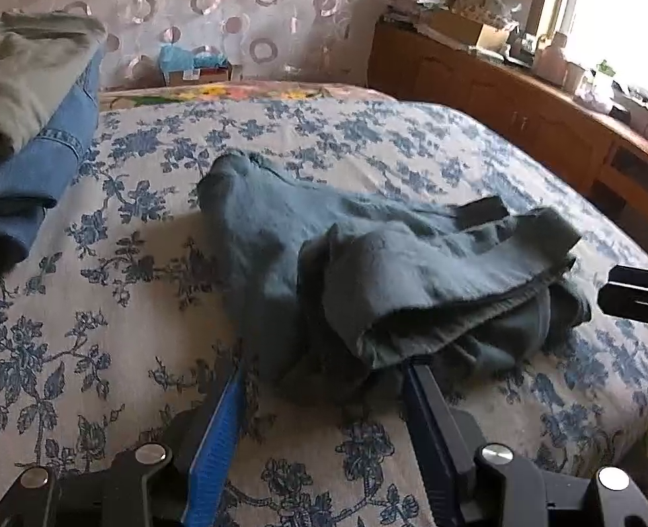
In camera coordinates, the point at <110, 167> has a depth of 291 millimeters.
The point at <206, 313> has a depth from the camera of 193 millimeters.
The camera is separated from the point at <159, 283> by 203 millimeters.
In terms of distance to the camera, between the point at <129, 457> and the point at <259, 464> the larger belongs to the point at <259, 464>.
The point at <622, 159> lies at roughly 1065 millimeters from the camera.
